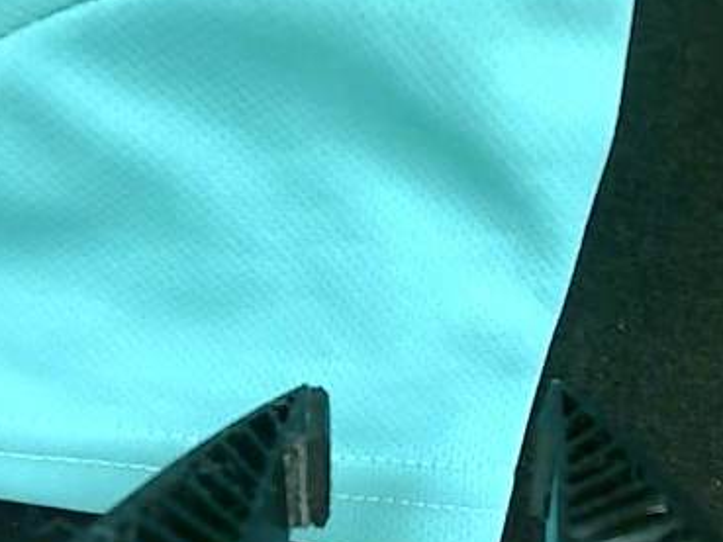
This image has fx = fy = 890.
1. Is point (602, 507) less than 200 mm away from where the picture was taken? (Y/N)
Y
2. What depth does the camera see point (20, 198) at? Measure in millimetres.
Approx. 135 mm
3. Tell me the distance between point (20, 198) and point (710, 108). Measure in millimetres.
Approx. 110 mm
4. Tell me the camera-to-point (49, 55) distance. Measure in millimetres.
Approx. 129 mm
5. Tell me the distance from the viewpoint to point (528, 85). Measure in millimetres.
Approx. 127 mm
